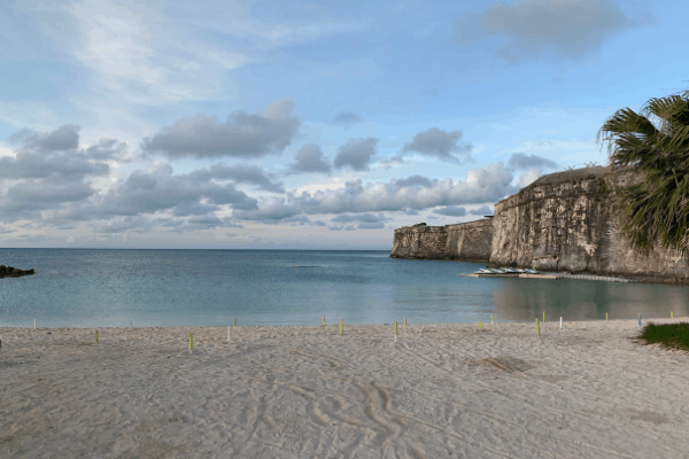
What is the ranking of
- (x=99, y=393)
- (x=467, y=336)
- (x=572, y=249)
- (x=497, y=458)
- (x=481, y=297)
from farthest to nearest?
(x=572, y=249) > (x=481, y=297) > (x=467, y=336) > (x=99, y=393) > (x=497, y=458)

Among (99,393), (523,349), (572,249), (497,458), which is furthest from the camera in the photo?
(572,249)

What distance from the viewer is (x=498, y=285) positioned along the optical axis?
52188 millimetres

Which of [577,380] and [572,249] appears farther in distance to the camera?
[572,249]

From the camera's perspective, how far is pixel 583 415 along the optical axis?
7.54 m

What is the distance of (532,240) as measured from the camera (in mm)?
70250

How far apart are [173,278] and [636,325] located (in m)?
56.1

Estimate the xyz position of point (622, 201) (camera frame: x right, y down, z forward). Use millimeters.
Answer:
(8454, -854, 12828)

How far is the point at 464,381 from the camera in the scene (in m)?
9.69

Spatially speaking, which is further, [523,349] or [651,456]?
[523,349]

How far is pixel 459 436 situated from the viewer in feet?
22.0

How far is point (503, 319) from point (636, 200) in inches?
553

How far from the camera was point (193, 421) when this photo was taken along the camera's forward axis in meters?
7.11

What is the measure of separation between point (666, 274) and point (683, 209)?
168 ft

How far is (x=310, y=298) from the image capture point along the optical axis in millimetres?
37562

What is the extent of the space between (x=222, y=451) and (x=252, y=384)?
3194 mm

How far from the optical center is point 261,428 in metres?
6.93

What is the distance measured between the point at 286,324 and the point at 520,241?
201ft

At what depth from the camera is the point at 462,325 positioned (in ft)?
68.6

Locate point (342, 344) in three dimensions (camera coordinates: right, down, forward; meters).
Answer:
(-0.06, 3.88, 14.21)

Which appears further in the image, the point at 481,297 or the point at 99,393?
the point at 481,297

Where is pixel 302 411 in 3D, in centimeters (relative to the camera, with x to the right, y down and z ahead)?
(-77, 333, 773)

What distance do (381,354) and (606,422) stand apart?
6469mm
